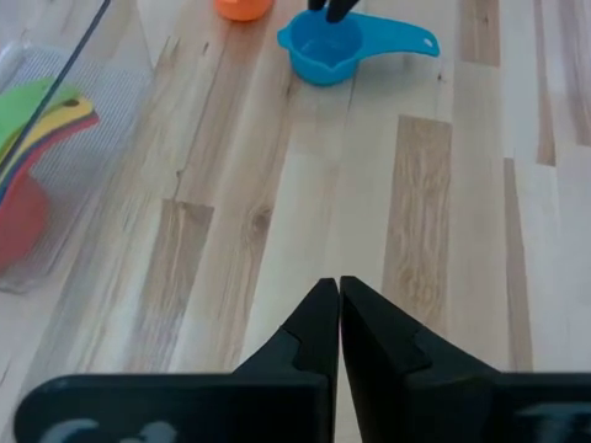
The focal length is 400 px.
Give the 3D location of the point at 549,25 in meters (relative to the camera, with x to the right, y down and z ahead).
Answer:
(0.253, -0.196, 0.392)

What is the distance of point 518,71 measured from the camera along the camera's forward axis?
0.366m

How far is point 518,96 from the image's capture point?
13.95 inches

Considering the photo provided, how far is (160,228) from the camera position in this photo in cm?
29.7

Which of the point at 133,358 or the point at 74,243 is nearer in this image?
the point at 133,358

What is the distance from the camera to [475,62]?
14.56 inches

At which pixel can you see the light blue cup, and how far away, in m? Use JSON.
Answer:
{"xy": [326, 49], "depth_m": 0.333}

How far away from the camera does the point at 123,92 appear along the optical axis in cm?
34.5

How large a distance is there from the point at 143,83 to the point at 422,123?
0.804 feet

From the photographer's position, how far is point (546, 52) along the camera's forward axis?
1.238 ft

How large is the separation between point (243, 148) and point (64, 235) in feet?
0.486

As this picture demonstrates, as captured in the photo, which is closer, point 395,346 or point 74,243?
point 395,346

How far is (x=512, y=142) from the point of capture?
33.5 centimetres

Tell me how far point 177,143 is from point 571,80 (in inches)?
14.19

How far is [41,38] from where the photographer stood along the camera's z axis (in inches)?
14.46

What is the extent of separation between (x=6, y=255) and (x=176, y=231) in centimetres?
11.2

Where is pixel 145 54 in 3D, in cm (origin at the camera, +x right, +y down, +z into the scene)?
(-13.6, -15.1, 36.3)
